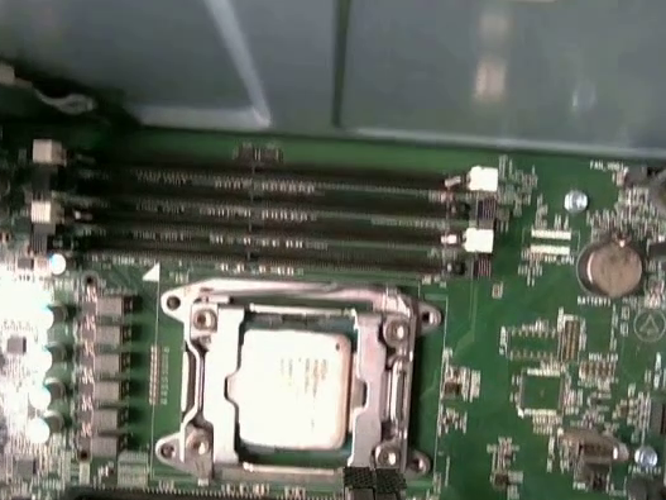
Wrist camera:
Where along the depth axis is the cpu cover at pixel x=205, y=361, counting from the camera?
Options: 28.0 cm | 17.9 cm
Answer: 17.9 cm
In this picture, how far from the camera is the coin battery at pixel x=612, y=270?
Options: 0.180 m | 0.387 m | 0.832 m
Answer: 0.180 m
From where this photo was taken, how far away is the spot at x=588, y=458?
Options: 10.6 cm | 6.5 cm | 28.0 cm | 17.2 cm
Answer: 17.2 cm
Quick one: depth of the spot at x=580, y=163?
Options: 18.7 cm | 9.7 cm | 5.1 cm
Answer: 18.7 cm
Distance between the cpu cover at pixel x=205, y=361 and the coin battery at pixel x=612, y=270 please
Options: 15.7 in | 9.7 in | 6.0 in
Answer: 6.0 in
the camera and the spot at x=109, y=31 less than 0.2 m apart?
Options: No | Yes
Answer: Yes
